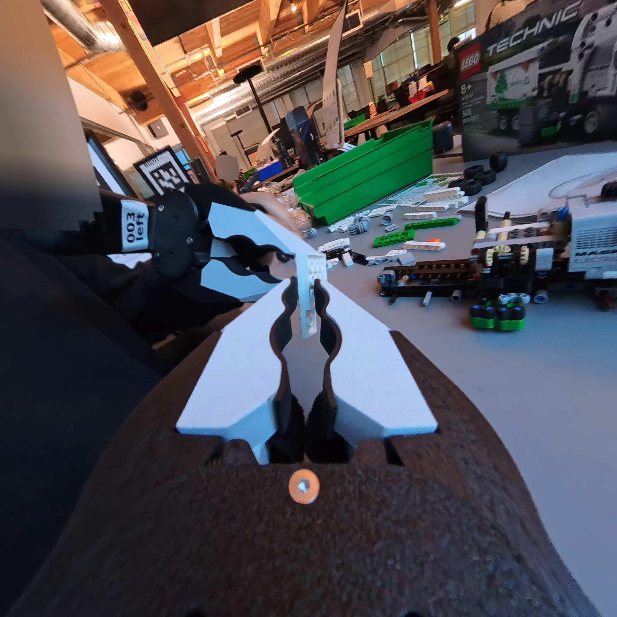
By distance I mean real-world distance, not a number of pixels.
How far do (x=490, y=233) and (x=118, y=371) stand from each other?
14.32 inches

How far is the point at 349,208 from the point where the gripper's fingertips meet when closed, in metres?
0.473

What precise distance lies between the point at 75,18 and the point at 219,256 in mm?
4063

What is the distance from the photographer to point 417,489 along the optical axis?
0.049 metres

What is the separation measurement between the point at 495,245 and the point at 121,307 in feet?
1.393

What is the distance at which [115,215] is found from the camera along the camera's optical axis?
0.186 m

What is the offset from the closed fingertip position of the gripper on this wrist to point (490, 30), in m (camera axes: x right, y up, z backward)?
(0.287, 0.422, -0.254)

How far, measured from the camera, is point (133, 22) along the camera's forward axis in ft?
9.978

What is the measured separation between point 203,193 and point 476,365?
9.35 inches

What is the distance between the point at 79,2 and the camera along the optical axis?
8.810 feet

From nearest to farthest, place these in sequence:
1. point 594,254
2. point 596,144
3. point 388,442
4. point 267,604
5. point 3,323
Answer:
1. point 267,604
2. point 388,442
3. point 594,254
4. point 3,323
5. point 596,144

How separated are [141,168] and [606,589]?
6.264 ft

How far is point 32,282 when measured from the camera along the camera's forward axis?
9.25 inches

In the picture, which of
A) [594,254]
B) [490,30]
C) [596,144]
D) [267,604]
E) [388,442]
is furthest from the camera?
[490,30]

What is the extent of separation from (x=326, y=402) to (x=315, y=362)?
0.549 ft

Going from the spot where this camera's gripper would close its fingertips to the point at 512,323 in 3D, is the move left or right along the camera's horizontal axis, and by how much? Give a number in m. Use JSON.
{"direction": "right", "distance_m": 0.144}

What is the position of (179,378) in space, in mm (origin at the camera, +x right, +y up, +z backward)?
(-38, -21, -77)

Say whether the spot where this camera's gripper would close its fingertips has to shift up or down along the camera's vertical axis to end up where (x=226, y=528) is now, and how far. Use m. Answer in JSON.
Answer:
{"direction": "down", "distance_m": 0.053}

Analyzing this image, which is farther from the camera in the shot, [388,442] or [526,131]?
[526,131]

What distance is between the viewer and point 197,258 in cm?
21.1

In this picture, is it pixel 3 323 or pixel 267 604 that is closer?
pixel 267 604

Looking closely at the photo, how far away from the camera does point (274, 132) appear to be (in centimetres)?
307.8

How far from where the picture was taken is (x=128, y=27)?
107.80 inches

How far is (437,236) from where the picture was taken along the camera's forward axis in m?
0.345

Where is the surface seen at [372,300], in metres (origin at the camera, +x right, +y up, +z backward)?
(0.071, 0.008, -0.286)

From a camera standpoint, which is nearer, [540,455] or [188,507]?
[188,507]

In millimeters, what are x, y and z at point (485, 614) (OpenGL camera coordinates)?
(25, -43, -36)
